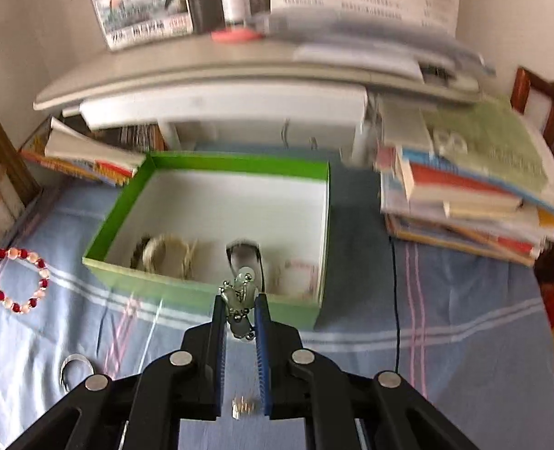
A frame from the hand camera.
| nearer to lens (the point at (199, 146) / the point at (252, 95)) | point at (252, 95) |
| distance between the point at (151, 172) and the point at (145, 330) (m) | 0.246 |
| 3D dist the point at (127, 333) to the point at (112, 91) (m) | 0.275 |
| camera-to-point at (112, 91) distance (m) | 0.194 |
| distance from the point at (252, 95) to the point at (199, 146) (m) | 0.398 |
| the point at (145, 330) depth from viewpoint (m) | 0.296 |
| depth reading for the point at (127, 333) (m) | 0.292 |
